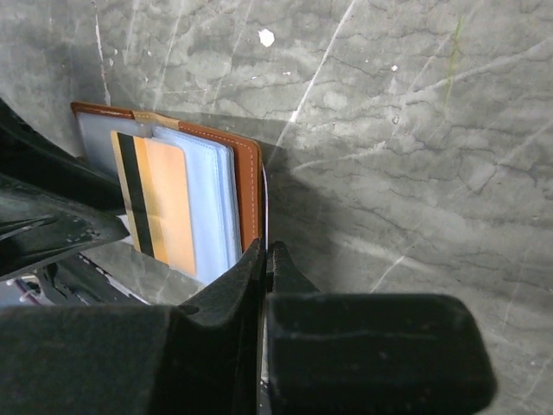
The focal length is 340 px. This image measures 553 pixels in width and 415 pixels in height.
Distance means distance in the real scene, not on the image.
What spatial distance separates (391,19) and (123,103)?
6.49 inches

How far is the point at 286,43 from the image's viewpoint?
0.14 meters

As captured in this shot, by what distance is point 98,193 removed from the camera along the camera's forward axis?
0.21 metres

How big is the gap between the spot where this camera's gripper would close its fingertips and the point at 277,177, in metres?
0.04

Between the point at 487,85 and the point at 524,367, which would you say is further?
the point at 524,367

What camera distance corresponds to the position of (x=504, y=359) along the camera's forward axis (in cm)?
14.2

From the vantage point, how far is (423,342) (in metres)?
0.03

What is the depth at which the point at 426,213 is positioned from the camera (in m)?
0.14

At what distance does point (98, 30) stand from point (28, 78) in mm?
108

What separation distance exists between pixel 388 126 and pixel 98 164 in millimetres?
196

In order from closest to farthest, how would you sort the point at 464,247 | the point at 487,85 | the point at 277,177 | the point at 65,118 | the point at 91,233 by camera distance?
the point at 487,85
the point at 464,247
the point at 277,177
the point at 91,233
the point at 65,118

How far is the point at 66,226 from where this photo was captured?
189 millimetres

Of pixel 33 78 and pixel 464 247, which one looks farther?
pixel 33 78

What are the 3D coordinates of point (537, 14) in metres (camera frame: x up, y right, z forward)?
(0.054, 0.072, 0.096)

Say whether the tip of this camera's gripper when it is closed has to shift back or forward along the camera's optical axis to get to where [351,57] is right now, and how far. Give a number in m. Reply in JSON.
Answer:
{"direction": "back", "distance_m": 0.022}

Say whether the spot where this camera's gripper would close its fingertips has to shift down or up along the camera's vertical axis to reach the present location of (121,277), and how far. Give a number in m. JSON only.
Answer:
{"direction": "down", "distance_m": 0.049}

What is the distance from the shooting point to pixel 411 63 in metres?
0.12

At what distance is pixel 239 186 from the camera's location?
0.559 ft

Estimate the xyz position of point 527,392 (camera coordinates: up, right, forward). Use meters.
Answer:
(-0.079, 0.103, 0.142)

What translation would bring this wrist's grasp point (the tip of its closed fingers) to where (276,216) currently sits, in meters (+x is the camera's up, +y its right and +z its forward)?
(0.011, 0.000, 0.028)

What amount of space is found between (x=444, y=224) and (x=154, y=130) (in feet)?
0.51

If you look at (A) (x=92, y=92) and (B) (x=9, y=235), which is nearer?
(B) (x=9, y=235)

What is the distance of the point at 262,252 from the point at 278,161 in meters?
0.05

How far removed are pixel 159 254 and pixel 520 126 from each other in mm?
206

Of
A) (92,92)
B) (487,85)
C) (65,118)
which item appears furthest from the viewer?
(65,118)

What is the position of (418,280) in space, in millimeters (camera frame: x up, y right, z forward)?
(-33, 60, 149)

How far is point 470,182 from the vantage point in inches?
4.82
